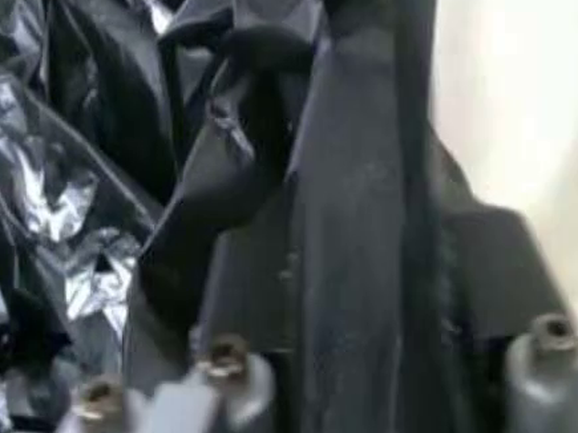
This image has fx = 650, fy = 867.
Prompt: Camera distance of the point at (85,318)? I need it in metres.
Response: ~0.44 meters

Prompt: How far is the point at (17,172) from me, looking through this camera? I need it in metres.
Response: ~0.44 meters

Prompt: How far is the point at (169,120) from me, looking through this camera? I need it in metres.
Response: ~0.49 meters

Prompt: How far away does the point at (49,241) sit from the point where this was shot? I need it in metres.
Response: ~0.44 meters

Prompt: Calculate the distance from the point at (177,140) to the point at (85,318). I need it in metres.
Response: ~0.12 meters

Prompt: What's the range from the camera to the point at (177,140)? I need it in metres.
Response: ~0.49 meters

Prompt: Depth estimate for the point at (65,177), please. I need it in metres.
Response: ~0.44 meters

